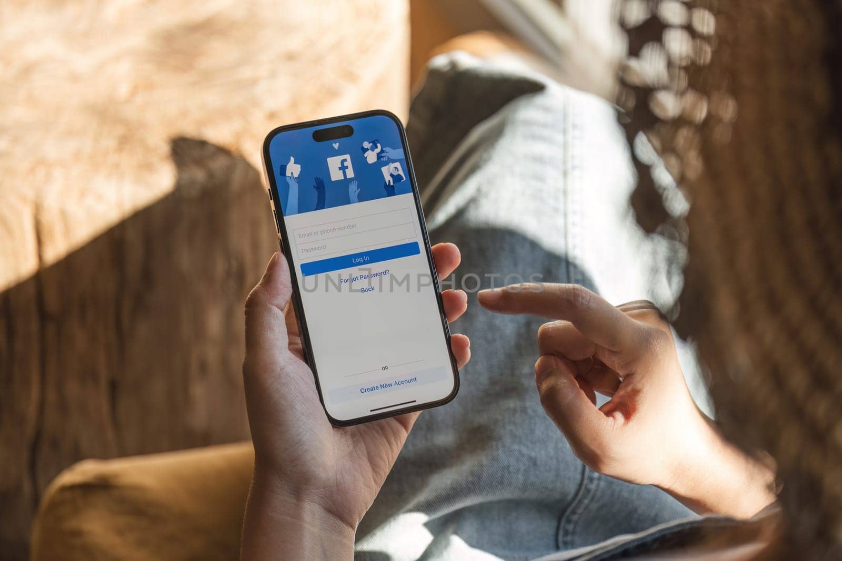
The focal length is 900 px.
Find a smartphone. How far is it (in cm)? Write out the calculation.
Location: (361, 265)
Edge pixels: (326, 119), (394, 414)
Size in pixels = √((394 − 326)² + (414 − 119)²) = 303 px
Physical size ≈ 14.4 cm
Depth = focal length × physical size ÷ size in pixels = 900 × 14.4 ÷ 303 = 42.8 cm
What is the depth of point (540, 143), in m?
0.554
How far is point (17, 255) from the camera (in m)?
0.564
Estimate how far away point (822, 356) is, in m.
0.229
